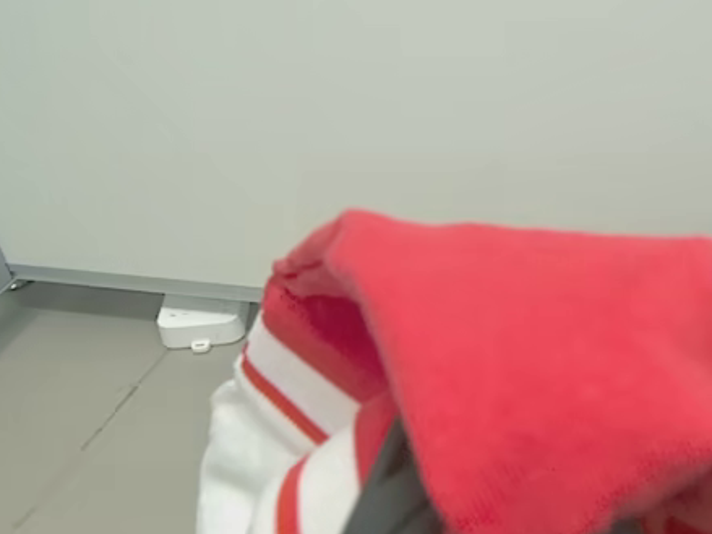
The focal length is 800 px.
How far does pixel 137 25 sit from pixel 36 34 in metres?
0.105

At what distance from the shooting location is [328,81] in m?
0.698

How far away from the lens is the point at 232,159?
779 mm

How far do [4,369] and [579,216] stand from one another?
645 mm

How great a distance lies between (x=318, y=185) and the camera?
765 mm

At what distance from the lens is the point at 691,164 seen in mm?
629

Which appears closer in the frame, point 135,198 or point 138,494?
point 138,494

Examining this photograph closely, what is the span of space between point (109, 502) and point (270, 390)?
2.171 ft

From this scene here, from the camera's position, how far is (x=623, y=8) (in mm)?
579

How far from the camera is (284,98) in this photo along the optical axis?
72.2 cm

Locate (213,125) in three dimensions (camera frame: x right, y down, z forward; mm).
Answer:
(-127, -128, 764)

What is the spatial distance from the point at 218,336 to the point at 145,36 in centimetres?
33.3

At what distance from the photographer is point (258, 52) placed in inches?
27.73

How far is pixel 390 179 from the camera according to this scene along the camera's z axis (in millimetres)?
735

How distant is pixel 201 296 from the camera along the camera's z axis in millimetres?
934

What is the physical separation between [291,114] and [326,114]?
3.3 centimetres

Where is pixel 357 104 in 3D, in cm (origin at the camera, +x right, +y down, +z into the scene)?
(0.3, -13.9, 70.2)

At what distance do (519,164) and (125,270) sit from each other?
18.11 inches

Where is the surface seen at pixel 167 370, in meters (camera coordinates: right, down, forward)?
(-0.199, 0.113, 0.894)
